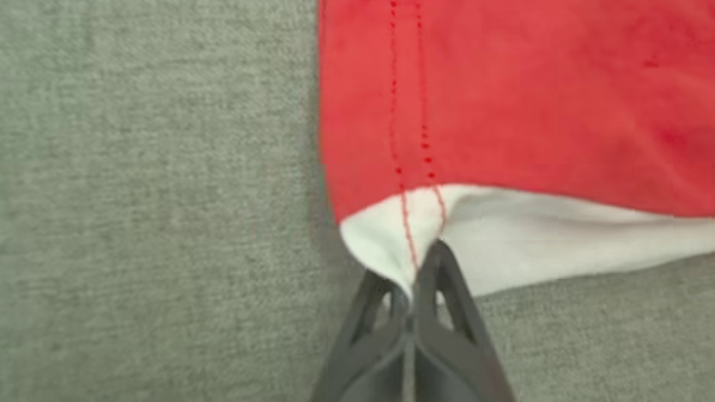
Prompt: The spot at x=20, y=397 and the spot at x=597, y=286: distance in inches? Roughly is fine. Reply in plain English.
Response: 4 inches or so.

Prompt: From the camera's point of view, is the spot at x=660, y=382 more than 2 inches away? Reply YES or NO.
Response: YES

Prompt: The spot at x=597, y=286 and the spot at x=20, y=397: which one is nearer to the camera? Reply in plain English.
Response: The closer one is the spot at x=20, y=397.

